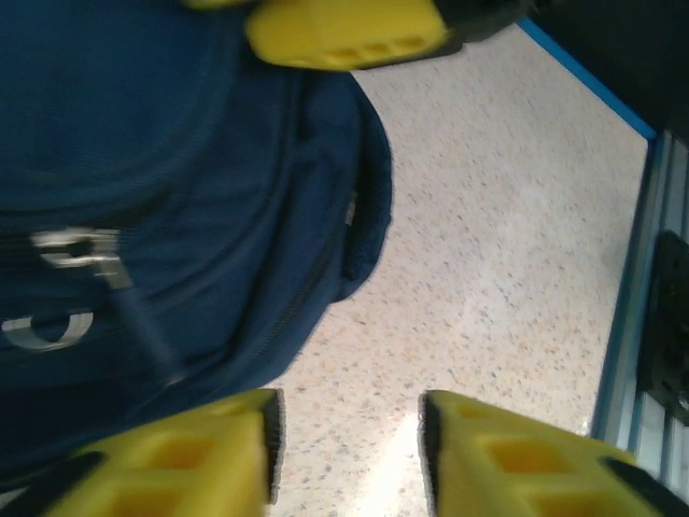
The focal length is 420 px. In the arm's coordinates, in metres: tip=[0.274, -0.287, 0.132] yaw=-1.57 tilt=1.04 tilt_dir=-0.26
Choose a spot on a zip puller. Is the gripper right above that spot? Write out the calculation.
Zip puller: pixel (54, 245)
Where the gripper would land: (242, 453)
Gap right in the image ~ -0.067 m
Gap up in the image ~ 0.029 m
Image right, in the arm's axes = (cos(yaw), sin(yaw)) = (cos(-1.57), sin(-1.57)) = (0.001, -1.000)
Image up, in the arm's axes = (-sin(yaw), cos(yaw)) = (1.000, 0.001)
Move = gap right * image right + gap up * image up = -0.067 * (0.001, -1.000) + 0.029 * (1.000, 0.001) = (0.029, 0.067) m
New position = tip + move = (0.274, -0.287) + (0.029, 0.067) = (0.303, -0.220) m
Distance to move = sqrt(0.029**2 + 0.067**2) = 0.073 m
Lined up (within 0.02 m)? 0.073 >= 0.02, so no
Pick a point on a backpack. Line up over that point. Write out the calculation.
Backpack: pixel (197, 189)
Where the gripper would land: (242, 453)
Gap right in the image ~ -0.042 m
Gap up in the image ~ 0.059 m
Image right, in the arm's axes = (cos(yaw), sin(yaw)) = (cos(-1.57), sin(-1.57)) = (0.001, -1.000)
Image up, in the arm's axes = (-sin(yaw), cos(yaw)) = (1.000, 0.001)
Move = gap right * image right + gap up * image up = -0.042 * (0.001, -1.000) + 0.059 * (1.000, 0.001) = (0.059, 0.042) m
New position = tip + move = (0.274, -0.287) + (0.059, 0.042) = (0.333, -0.245) m
Distance to move = sqrt(0.059**2 + 0.042**2) = 0.072 m
Lined up before moving (within 0.02 m)? 0.072 >= 0.02, so no
